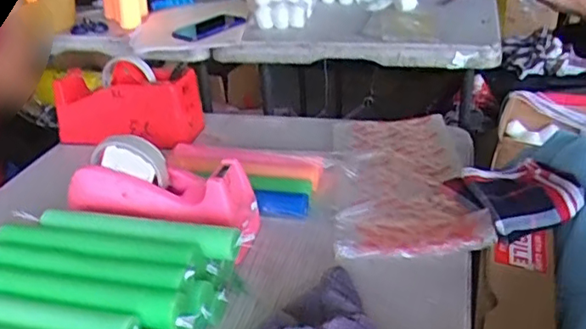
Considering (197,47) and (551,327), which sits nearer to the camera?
(551,327)

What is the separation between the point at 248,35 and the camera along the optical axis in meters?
1.23

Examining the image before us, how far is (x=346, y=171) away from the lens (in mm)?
652

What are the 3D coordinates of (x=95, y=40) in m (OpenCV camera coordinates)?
(-0.428, -0.269, 1.261)

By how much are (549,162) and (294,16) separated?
685 mm

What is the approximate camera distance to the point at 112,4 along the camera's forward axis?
1.33m

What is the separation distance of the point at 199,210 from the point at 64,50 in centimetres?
88.4

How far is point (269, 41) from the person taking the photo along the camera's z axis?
3.960 feet

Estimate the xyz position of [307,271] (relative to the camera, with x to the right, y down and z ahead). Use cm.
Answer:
(1.4, 10.3, 55.8)

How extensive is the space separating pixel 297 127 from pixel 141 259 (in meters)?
0.39

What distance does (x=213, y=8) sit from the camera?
1337 millimetres

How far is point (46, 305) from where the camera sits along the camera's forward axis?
446 millimetres

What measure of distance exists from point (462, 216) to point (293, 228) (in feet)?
0.57

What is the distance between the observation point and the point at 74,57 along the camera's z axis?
50.42 inches

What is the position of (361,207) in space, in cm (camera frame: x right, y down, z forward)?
(7.4, 4.6, 63.1)

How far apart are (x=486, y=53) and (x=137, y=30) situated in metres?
0.71

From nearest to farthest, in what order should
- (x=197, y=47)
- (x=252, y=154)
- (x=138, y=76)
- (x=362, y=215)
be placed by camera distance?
1. (x=362, y=215)
2. (x=252, y=154)
3. (x=138, y=76)
4. (x=197, y=47)

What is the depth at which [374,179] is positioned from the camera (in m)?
0.68

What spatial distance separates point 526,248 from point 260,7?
810mm

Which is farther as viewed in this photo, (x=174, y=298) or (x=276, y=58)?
(x=276, y=58)

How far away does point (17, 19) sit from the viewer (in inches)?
43.01

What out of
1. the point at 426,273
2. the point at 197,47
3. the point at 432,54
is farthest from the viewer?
the point at 197,47
